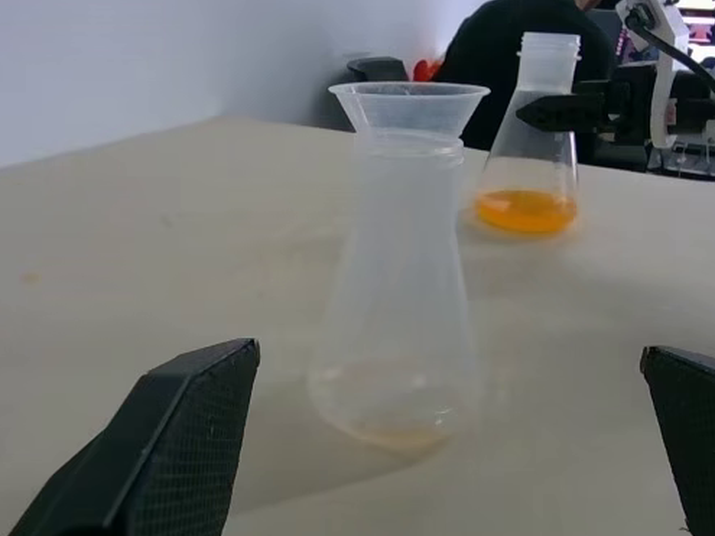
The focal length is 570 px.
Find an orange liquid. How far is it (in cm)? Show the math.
Position in the image: (516, 208)
Endpoints: (475, 206), (576, 216)
Size in pixels = sqrt((576 - 475)^2 + (216 - 206)^2) = 101 px
True size: about 8.4 cm
Depth = focal length * true size / size in pixels = 570 * 8.4 / 101 = 47.4 cm
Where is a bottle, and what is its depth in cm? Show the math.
Position in the image: (529, 182)
Endpoints: (526, 231), (529, 33)
Size in pixels = sqrt((529 - 526)^2 + (231 - 33)^2) = 198 px
True size: about 14.7 cm
Depth = focal length * true size / size in pixels = 570 * 14.7 / 198 = 42.3 cm
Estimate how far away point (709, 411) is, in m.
0.081
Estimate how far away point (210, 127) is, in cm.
79.9
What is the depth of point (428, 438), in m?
0.252
